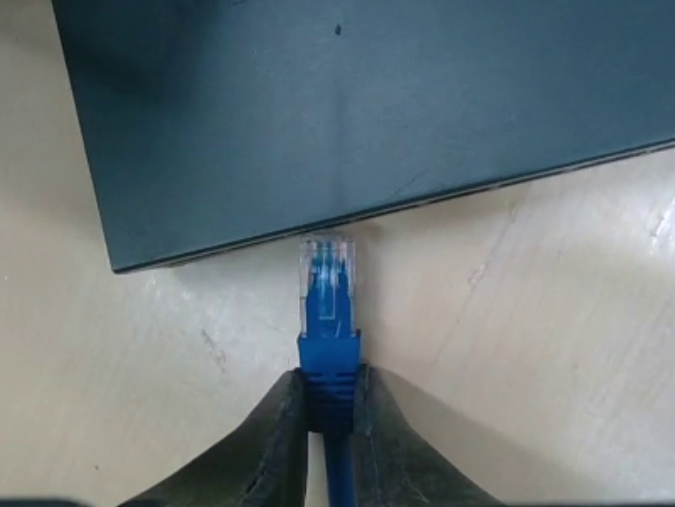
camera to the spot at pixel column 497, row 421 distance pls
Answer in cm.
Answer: 14.5 centimeters
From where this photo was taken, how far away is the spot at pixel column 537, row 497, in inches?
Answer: 5.6 inches
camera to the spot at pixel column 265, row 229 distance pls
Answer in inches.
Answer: 5.1 inches
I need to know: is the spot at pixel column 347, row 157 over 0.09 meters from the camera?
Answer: Yes
